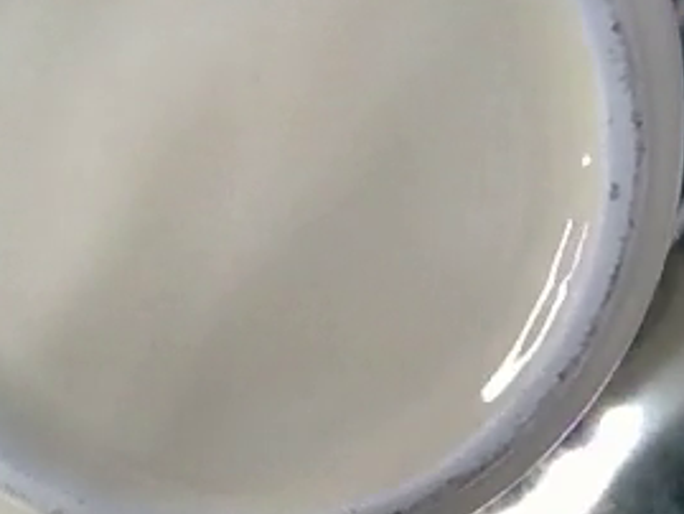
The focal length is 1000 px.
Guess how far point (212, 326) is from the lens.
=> Roughly 8.9cm.
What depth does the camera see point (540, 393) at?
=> Estimated at 9.2cm.
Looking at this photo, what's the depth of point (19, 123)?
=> Roughly 8.5cm.
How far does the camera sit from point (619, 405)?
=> The camera is 32.7cm from point (619, 405).
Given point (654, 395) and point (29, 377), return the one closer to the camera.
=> Point (29, 377) sits closer.
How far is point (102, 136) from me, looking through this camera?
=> Estimated at 8.5cm.
